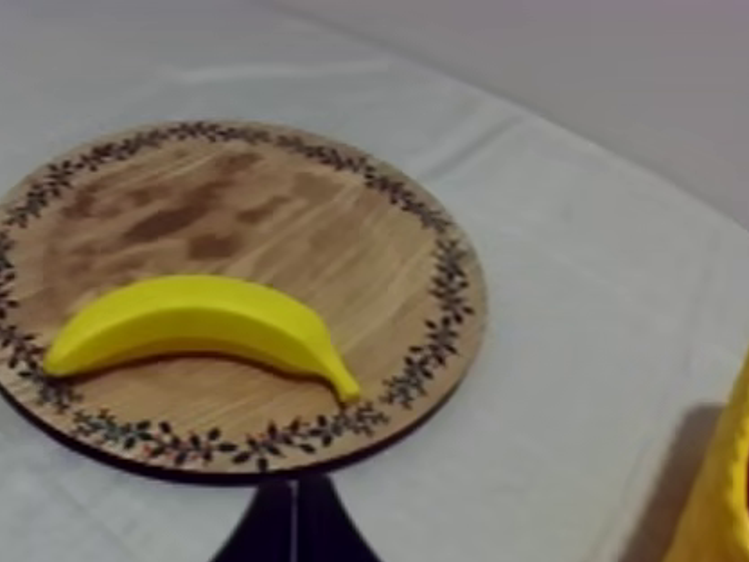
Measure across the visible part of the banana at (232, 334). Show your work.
True size ≈ 12.6 cm
Edges: (68, 320), (331, 343)
Size in the image = √((331 - 68)² + (343 - 320)²) = 264 px
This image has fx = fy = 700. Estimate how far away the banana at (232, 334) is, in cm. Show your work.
Distance from the camera = focal length × true size / size in the image = 700 × 12.6 / 264 = 33.4 cm
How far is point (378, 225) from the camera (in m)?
0.44
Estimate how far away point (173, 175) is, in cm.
45.4
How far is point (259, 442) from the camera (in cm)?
30.7
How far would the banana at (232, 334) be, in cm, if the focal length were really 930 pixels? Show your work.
Distance from the camera = focal length × true size / size in the image = 930 × 12.6 / 264 = 44.4 cm
